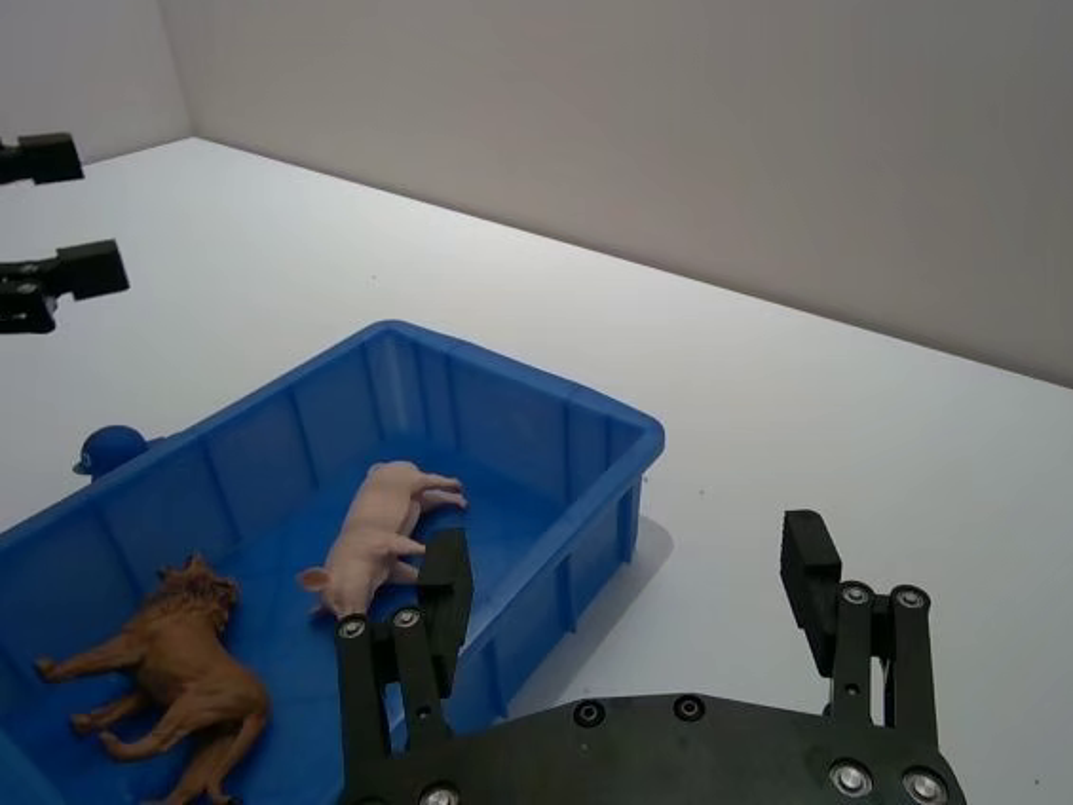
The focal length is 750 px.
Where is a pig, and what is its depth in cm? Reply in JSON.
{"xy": [399, 492], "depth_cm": 35.8}
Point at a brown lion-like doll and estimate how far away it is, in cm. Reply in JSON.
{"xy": [175, 657], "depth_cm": 27.6}
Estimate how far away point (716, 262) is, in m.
0.602
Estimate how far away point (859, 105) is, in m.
0.487
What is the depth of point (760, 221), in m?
0.564
